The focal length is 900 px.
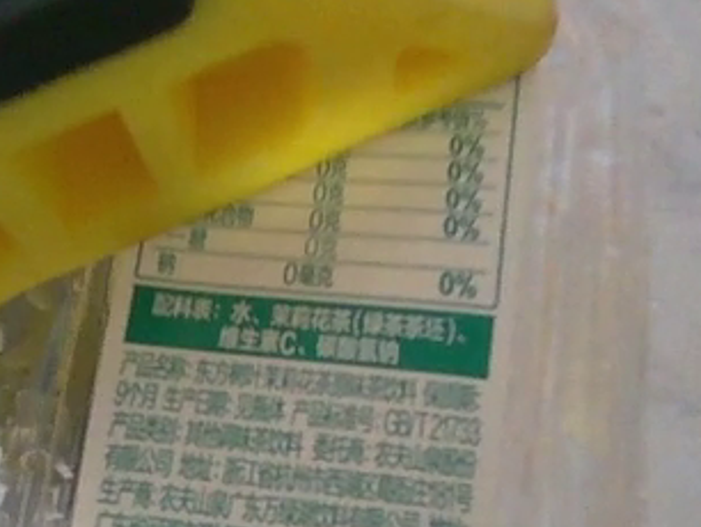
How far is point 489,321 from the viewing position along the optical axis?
73mm

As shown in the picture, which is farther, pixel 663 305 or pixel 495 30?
pixel 663 305

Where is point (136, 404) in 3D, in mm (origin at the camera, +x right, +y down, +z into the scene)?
(-17, 11, 71)

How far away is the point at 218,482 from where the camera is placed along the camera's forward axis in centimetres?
7.0

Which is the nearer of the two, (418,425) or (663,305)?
(418,425)

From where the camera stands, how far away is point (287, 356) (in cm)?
7.1

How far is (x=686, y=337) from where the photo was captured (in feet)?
1.158

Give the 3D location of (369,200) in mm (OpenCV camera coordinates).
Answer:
(1, -5, 73)

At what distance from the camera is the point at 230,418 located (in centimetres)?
7.0

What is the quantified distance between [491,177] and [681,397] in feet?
0.945

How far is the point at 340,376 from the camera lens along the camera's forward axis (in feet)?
0.233

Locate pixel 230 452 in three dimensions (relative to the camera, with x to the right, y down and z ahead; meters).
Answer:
(-0.010, 0.015, 0.070)

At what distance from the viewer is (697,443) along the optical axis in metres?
0.318

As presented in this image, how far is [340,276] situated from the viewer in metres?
0.072

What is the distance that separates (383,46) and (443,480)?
33 mm

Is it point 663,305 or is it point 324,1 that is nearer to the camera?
point 324,1

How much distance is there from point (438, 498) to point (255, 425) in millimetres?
16

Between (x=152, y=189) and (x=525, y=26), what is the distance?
33 mm

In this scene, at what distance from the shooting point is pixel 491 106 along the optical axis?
0.076 metres
